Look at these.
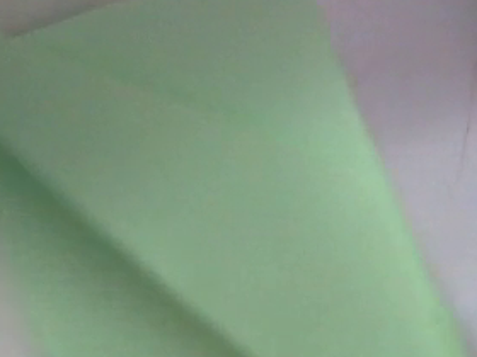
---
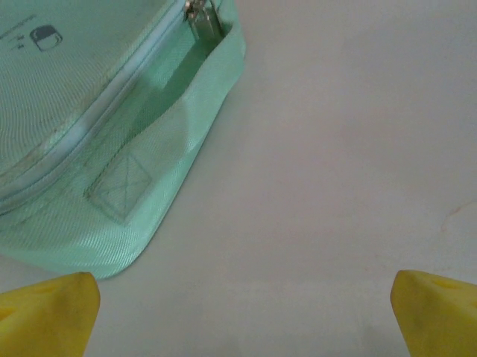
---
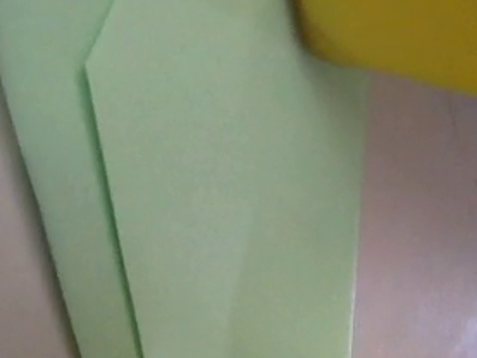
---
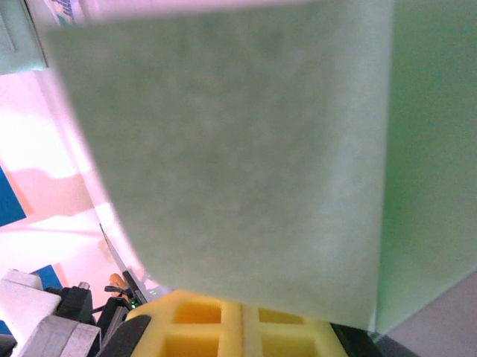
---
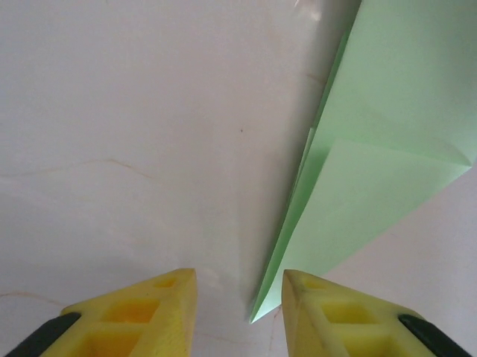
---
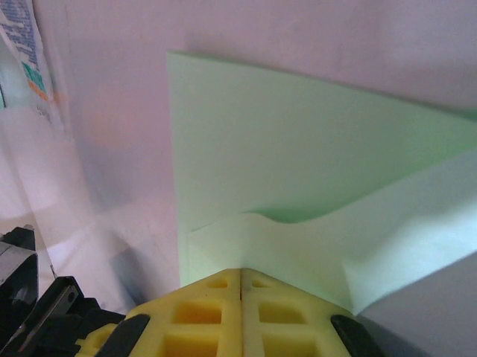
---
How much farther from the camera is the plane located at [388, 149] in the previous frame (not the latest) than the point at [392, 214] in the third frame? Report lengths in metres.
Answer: 0.029m.
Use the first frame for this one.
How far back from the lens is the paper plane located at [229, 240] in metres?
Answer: Approximately 0.214m.
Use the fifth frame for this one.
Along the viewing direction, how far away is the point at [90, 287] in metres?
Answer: Approximately 0.127m.
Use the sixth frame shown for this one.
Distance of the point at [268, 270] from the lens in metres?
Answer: Approximately 0.085m.
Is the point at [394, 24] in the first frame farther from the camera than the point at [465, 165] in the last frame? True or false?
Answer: True.
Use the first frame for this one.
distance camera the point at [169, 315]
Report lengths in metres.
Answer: Approximately 0.200m.
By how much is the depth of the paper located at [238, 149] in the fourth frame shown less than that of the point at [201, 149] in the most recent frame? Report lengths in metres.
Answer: 0.038m.
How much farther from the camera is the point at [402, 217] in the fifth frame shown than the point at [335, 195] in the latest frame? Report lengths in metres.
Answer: 0.089m.
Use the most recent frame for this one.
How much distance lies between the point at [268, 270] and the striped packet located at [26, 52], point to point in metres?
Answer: Approximately 0.229m.
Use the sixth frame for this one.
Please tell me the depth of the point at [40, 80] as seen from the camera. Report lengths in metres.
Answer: Approximately 0.200m.
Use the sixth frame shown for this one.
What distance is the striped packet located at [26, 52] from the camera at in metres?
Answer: Approximately 0.204m.
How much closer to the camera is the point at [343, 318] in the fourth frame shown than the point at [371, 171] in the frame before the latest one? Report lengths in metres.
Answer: 0.079m.
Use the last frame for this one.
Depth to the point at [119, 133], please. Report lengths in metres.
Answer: Approximately 0.137m.
